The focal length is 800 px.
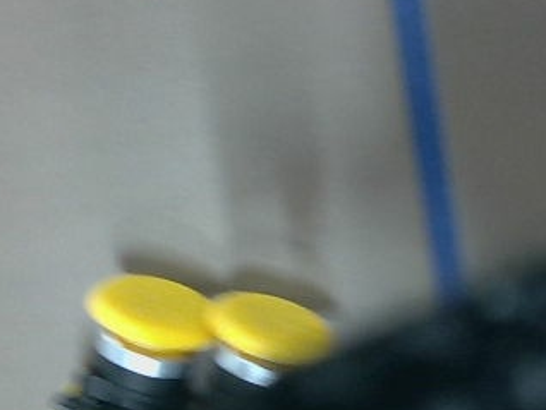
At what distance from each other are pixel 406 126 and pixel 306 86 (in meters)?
0.034

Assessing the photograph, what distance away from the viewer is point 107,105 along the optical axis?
263 mm

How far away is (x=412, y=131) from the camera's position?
252 mm

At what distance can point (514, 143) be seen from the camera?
24.9 centimetres

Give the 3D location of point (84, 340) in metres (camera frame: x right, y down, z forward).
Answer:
(-0.063, 0.046, 0.277)

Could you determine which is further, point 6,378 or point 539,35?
point 6,378

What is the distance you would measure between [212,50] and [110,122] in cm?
4.0

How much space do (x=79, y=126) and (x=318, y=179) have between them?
0.079 meters

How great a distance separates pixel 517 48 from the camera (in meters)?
0.244

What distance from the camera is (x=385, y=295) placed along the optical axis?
0.262 m

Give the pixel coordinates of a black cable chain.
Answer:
(529,388)

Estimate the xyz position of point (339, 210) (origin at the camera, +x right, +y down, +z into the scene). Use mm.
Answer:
(22, 2, 259)

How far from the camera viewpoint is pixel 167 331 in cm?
23.6

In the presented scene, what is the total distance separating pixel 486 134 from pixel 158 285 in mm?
114

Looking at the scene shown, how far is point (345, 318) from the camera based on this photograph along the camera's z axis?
265mm

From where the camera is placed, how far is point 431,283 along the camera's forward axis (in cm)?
25.9
